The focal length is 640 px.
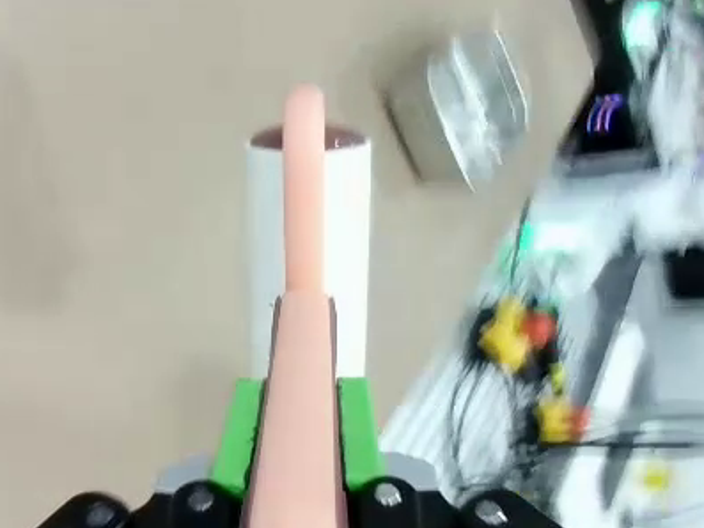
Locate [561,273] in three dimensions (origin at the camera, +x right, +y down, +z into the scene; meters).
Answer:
(0.381, 0.019, 1.132)

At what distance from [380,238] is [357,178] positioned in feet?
1.147

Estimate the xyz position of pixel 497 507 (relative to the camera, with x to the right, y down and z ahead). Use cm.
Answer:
(2.6, 4.3, 10.6)

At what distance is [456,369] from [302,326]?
777mm

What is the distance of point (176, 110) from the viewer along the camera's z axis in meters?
0.396

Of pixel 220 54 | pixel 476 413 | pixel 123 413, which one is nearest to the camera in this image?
pixel 123 413

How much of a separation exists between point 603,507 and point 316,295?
4.452 ft

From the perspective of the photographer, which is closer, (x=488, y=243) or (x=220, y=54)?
(x=220, y=54)

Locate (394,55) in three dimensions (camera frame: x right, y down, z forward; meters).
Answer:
(0.042, -0.195, 0.584)

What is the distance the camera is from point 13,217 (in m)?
0.312

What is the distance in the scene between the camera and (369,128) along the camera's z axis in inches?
21.54

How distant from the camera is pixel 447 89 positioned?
24.35 inches

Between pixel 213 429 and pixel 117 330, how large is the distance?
0.097 metres

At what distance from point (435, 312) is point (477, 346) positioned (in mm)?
368

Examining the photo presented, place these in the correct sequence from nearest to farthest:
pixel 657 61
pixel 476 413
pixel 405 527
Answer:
1. pixel 405 527
2. pixel 476 413
3. pixel 657 61

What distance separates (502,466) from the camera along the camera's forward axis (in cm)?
99.0

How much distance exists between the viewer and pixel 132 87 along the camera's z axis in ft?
1.220

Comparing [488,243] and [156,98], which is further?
[488,243]

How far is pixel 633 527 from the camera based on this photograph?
151.9 cm

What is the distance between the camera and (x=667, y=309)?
111.87 inches

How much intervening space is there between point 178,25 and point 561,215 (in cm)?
82.6

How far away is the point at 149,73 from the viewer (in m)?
0.382

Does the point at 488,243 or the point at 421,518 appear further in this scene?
the point at 488,243
